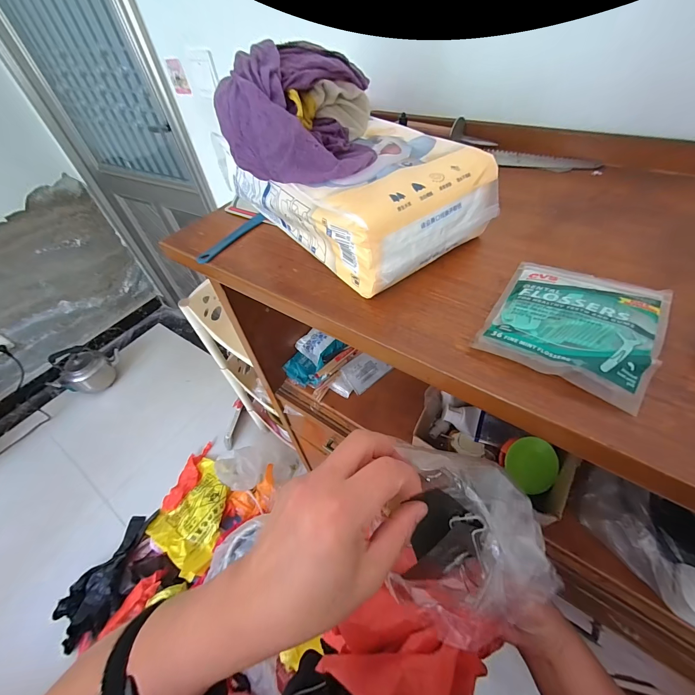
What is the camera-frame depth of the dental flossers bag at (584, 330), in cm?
24.9
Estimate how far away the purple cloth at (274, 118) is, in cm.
30.1
